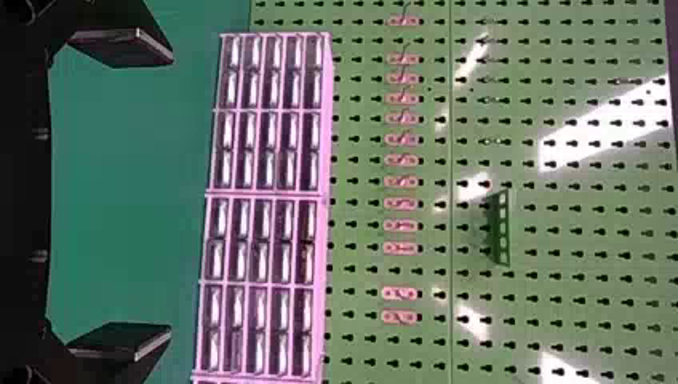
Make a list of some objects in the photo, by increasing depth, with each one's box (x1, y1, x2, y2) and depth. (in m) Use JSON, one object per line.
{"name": "pink storage rack", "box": [192, 34, 333, 384], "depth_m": 0.627}
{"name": "pink pegboard hook", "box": [382, 309, 419, 326], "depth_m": 0.754}
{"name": "green pegboard", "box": [253, 0, 678, 384], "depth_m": 0.757}
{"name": "pink pegboard hook", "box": [382, 286, 419, 301], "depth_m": 0.761}
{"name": "pink pegboard hook", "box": [384, 242, 419, 256], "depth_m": 0.774}
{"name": "pink pegboard hook", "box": [384, 219, 419, 234], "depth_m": 0.779}
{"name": "pink pegboard hook", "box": [384, 197, 419, 211], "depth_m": 0.787}
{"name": "pink pegboard hook", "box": [384, 174, 419, 189], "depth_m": 0.793}
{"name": "pink pegboard hook", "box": [384, 154, 419, 166], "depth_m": 0.802}
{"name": "pink pegboard hook", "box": [384, 130, 419, 147], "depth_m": 0.806}
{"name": "pink pegboard hook", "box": [385, 107, 421, 125], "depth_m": 0.813}
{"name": "pink pegboard hook", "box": [387, 66, 421, 85], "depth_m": 0.826}
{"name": "pink pegboard hook", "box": [387, 2, 421, 27], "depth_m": 0.839}

